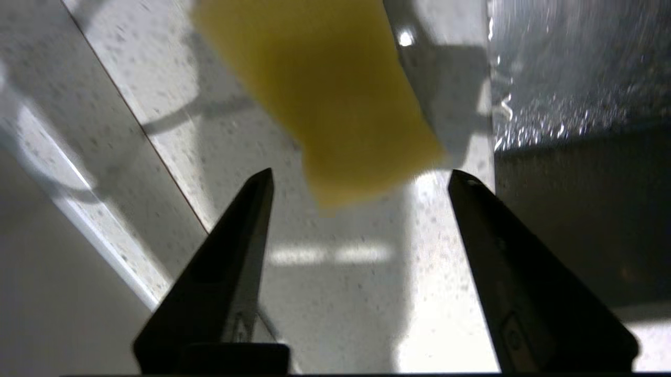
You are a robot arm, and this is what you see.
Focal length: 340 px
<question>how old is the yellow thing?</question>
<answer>can't tell from a photo</answer>
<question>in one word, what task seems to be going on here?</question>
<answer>picking</answer>
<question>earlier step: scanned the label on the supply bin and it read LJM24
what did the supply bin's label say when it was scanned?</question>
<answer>the label on the supply bin read LJM24.</answer>
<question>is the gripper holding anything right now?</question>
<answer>no, doesn't look like it</answer>
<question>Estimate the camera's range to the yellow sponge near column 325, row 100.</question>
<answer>13.7 centimetres</answer>
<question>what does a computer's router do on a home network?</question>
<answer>it passes data between the devices at home and the internet.</answer>
